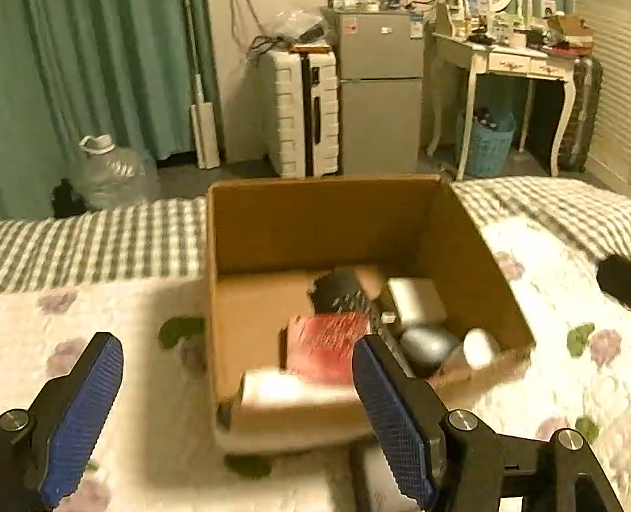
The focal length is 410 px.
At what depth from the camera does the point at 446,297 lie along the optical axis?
1.220 feet

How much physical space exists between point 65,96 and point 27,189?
61.6 cm

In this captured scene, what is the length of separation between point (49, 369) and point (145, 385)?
92mm

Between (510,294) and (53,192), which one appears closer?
(510,294)

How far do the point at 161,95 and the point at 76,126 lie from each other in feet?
1.685

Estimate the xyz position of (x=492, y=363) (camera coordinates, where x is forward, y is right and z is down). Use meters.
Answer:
(0.243, 0.119, 0.070)

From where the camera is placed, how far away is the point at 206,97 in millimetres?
1972

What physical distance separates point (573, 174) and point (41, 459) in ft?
8.702

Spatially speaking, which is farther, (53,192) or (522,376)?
(53,192)

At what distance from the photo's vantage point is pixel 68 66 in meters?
1.659

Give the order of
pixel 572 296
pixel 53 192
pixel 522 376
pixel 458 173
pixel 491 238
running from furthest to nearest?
pixel 458 173 → pixel 53 192 → pixel 491 238 → pixel 572 296 → pixel 522 376

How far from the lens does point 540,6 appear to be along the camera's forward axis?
1796 mm

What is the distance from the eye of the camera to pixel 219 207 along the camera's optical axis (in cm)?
32.8

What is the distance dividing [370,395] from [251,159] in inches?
86.82

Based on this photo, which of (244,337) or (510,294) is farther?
(244,337)

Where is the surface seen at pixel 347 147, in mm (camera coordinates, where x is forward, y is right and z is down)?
(1828, 159, -493)

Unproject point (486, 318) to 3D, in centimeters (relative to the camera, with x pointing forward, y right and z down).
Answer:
(31.2, 14.2, 5.2)

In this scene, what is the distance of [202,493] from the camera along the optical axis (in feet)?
0.845

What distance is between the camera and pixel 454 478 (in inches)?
2.65

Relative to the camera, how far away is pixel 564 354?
1.139 feet

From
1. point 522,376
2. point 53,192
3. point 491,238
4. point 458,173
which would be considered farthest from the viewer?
point 458,173

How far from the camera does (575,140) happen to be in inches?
77.72

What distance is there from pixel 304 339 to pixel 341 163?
1.625 metres
